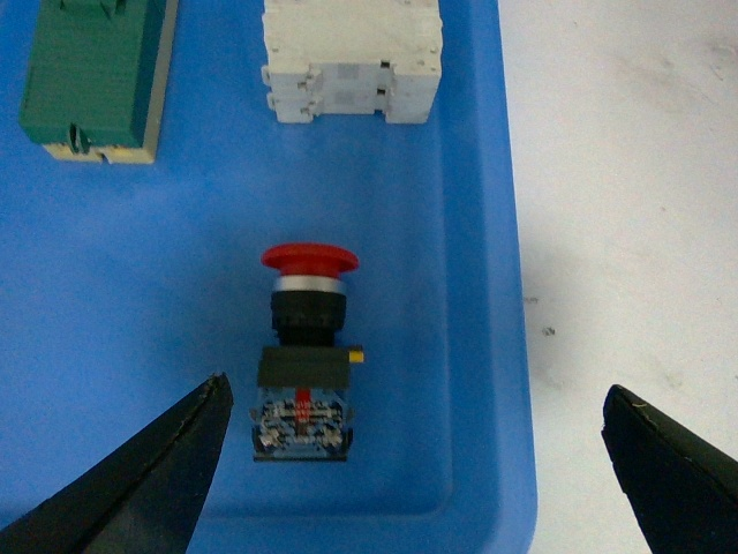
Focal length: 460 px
The point at (648, 391) lies at a distance from the green block at (93, 82) of about 26.2 cm.
Seen from the camera, the green block at (93, 82) lies at a depth of 17.9 cm.
The depth of the point at (680, 211) is 22.0 cm.
